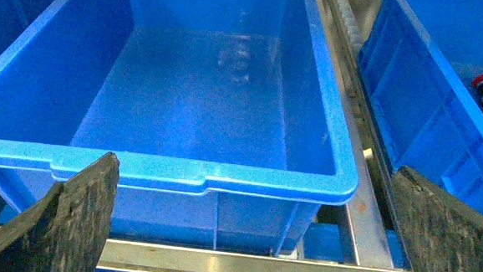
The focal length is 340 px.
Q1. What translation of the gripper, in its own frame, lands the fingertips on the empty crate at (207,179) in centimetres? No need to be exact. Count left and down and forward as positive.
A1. (2, 10, 10)

